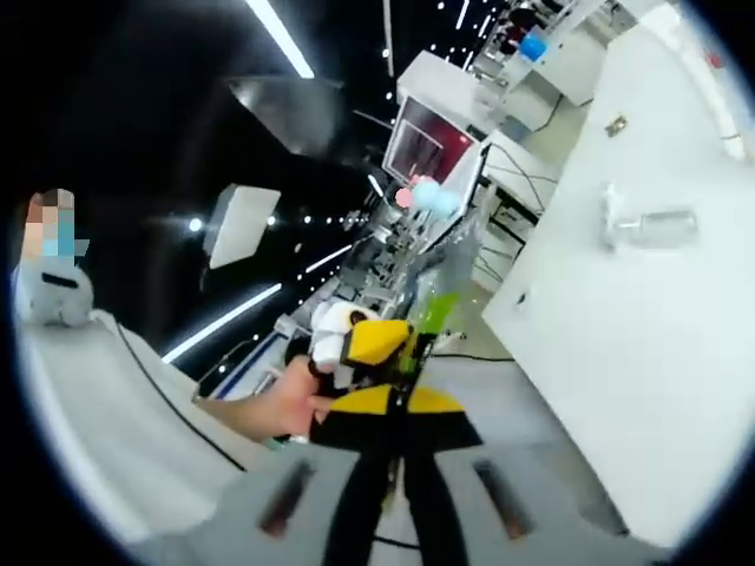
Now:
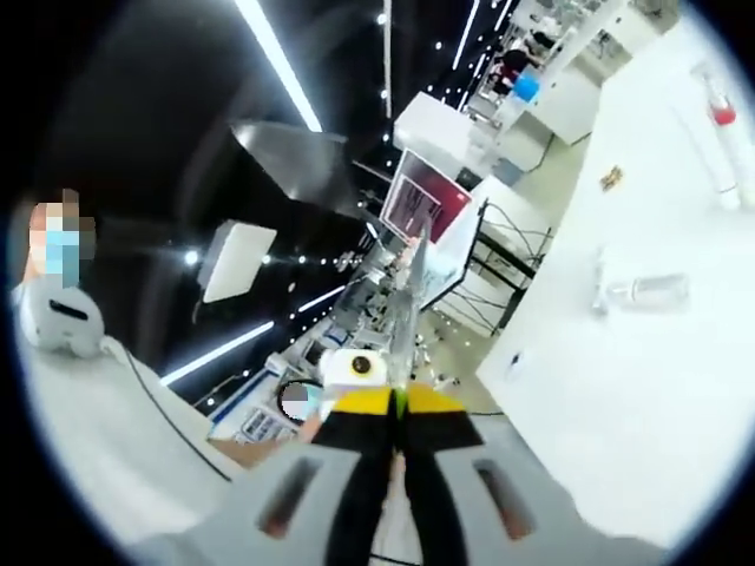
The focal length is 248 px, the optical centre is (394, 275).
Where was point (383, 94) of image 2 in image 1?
[385, 53]
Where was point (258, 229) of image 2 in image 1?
[262, 191]
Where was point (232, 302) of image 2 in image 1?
[238, 266]
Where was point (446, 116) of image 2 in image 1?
[450, 71]
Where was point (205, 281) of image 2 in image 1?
[210, 248]
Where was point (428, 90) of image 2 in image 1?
[431, 49]
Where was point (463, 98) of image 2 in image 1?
[467, 58]
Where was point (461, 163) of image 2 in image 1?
[467, 120]
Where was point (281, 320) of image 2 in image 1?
[288, 281]
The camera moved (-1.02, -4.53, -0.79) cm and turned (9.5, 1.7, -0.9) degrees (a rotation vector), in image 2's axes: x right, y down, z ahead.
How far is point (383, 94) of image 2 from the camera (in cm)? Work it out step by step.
In image 1: (385, 53)
Lens distortion: too large to triangulate
Depth by eye ≈ 318.7 cm
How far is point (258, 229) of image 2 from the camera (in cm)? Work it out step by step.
In image 1: (262, 191)
Lens distortion: too large to triangulate
Depth by eye ≈ 244.0 cm
